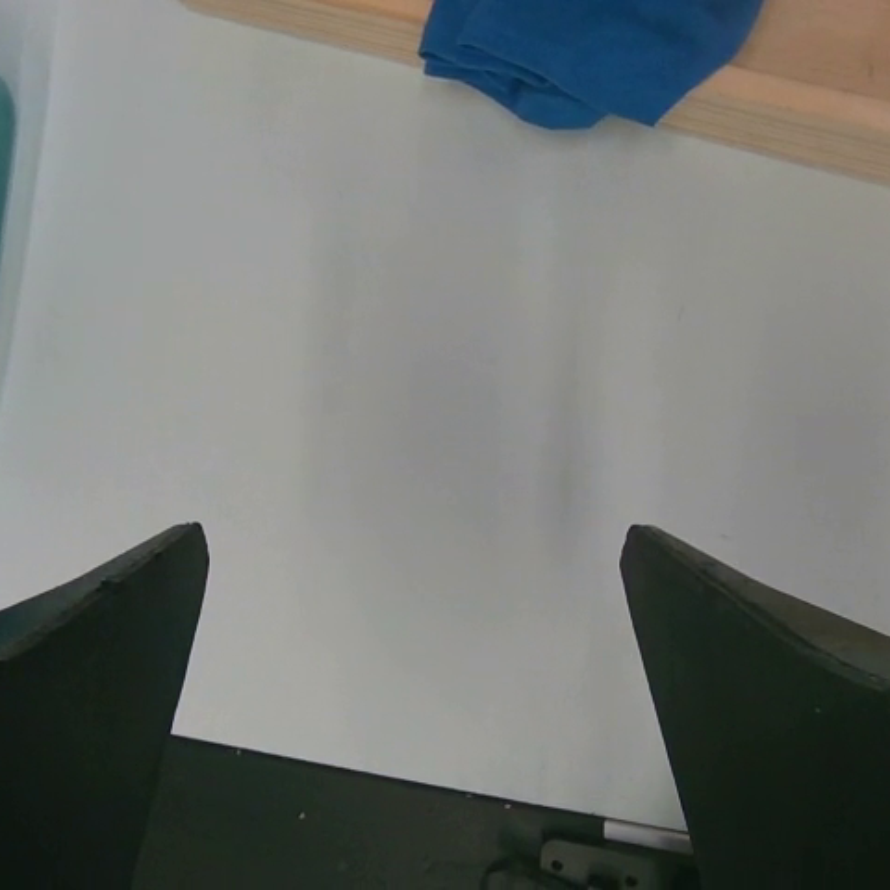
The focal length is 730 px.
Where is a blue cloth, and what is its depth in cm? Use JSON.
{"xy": [564, 63], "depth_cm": 37.2}
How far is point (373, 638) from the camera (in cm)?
45.2
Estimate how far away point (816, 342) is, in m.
0.395
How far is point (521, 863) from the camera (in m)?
0.416
